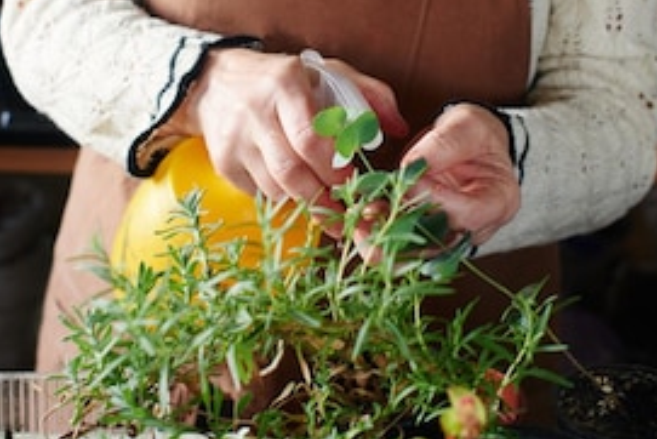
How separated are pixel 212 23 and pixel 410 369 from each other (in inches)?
21.7

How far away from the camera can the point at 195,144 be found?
4.94ft

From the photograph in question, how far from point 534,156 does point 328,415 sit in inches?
17.4

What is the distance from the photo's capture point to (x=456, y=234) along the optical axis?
1394mm

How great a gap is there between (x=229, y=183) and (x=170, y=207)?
55mm

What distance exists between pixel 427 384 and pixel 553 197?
18.4 inches

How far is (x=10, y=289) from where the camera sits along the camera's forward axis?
2848 millimetres

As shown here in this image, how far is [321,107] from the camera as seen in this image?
1430 mm

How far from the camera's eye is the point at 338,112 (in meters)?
1.24

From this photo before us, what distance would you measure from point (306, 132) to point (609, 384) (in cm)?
31

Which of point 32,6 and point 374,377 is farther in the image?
point 32,6

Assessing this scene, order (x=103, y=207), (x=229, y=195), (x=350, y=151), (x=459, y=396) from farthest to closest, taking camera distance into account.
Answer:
(x=103, y=207), (x=229, y=195), (x=350, y=151), (x=459, y=396)

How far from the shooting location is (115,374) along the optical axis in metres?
1.19

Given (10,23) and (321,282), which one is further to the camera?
(10,23)

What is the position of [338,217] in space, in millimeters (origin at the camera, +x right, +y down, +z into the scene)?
(7, -2, 1208)

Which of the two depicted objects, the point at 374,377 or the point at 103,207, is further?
the point at 103,207

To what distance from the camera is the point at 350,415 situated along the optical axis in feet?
3.97

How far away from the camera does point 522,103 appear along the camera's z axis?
1710 mm

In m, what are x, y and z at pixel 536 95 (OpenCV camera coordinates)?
(0.21, -0.13, 1.71)

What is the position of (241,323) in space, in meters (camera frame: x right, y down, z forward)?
(-0.06, 0.07, 1.16)

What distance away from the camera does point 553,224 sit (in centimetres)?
162

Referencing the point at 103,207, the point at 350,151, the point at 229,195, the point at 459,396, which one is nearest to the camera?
the point at 459,396

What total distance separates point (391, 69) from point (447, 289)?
1.62 ft
